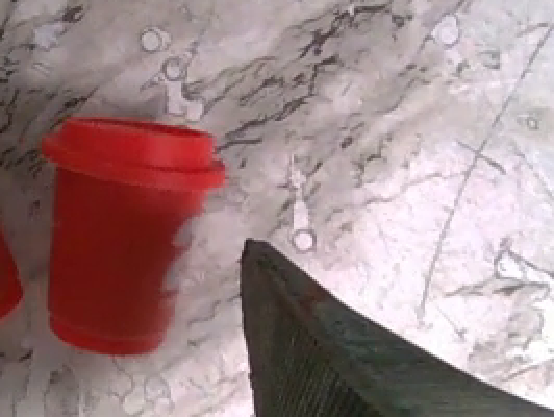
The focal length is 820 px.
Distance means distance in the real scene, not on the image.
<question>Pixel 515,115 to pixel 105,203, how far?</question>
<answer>10.0 cm.</answer>
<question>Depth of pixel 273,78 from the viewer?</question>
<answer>18.3 cm.</answer>
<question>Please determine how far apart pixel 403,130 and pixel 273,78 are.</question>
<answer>3.1 cm.</answer>
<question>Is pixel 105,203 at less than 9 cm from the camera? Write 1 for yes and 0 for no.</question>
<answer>0</answer>
